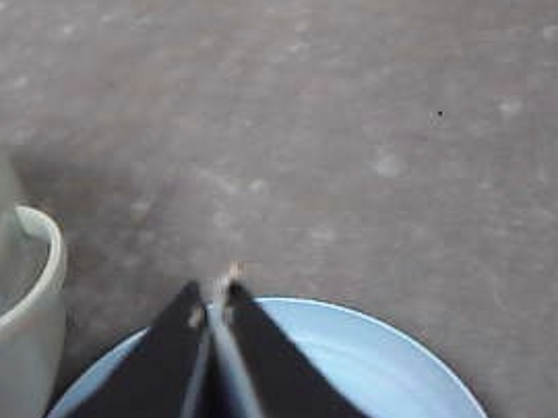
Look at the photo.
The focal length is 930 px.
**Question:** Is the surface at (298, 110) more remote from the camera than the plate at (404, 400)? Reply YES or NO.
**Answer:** YES

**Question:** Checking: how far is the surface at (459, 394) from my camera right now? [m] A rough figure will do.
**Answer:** Roughly 0.40 metres.

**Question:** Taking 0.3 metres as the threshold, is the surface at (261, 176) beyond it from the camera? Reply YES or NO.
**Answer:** YES

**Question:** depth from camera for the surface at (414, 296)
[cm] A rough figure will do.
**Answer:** Somewhere near 47 centimetres.

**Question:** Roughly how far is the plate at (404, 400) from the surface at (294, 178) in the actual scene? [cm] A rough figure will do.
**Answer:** My estimate is 16 centimetres.

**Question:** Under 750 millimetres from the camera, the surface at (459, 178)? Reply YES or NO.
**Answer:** YES

